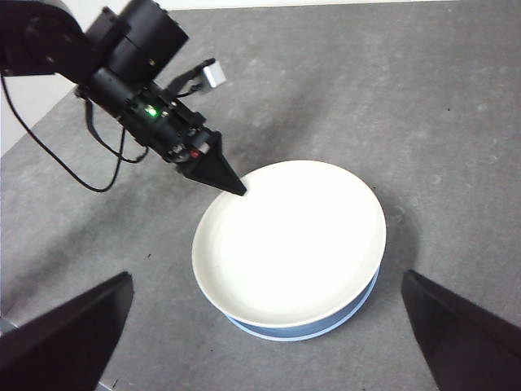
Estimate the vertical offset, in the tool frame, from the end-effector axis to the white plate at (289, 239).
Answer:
13 centimetres down.
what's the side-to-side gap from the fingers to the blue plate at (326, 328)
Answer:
6 centimetres to the right.
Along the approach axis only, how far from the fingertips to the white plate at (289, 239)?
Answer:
Around 26 centimetres.
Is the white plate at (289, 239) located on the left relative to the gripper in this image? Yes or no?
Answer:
No.
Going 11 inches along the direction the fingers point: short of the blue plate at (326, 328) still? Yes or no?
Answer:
No.
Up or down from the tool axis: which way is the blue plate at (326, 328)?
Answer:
Down.
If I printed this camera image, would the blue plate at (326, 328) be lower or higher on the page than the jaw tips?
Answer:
Lower.
